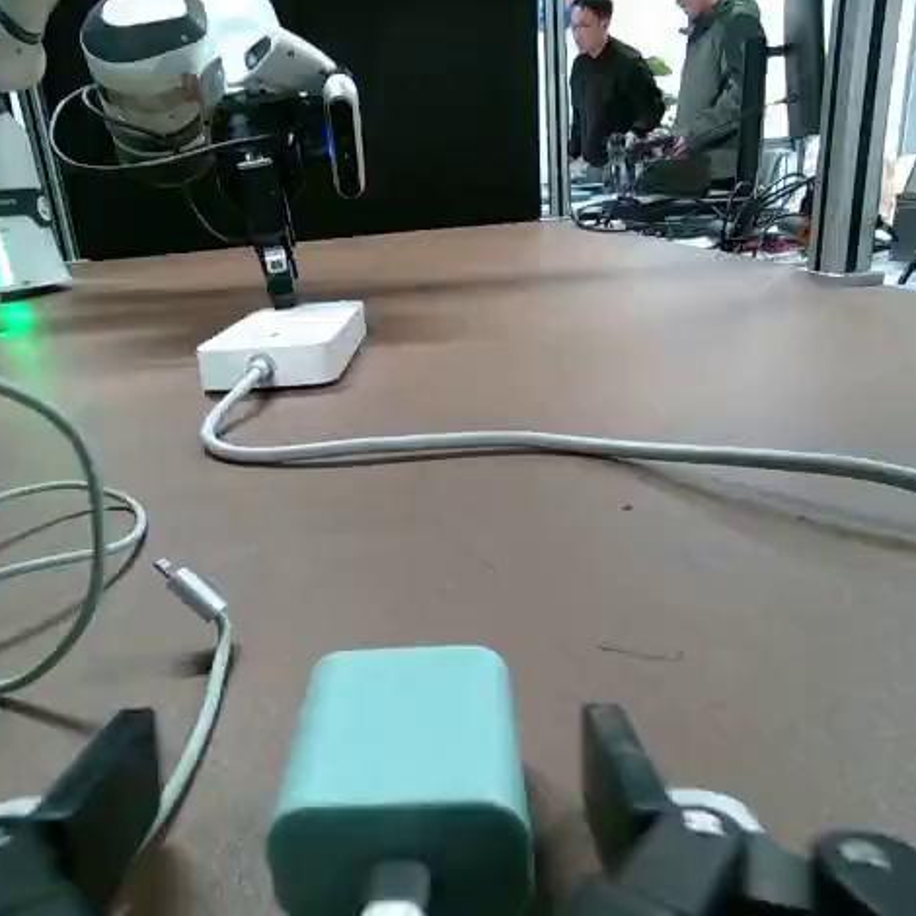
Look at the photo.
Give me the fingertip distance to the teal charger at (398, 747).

1.1 in

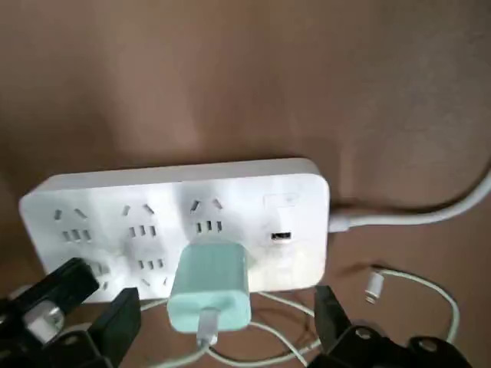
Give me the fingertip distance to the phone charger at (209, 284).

0.4 in

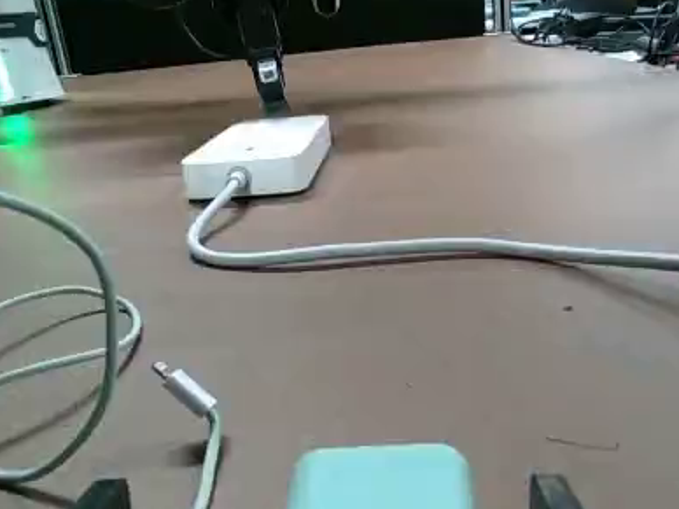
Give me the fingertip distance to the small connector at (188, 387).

2.9 in

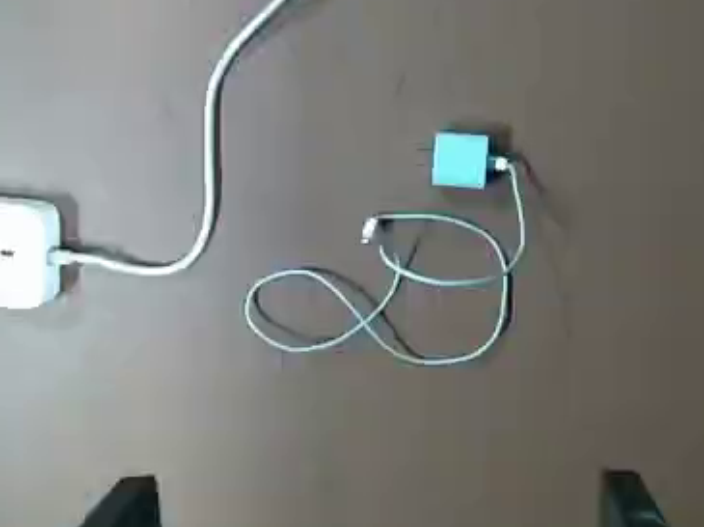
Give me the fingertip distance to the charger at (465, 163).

17.6 in

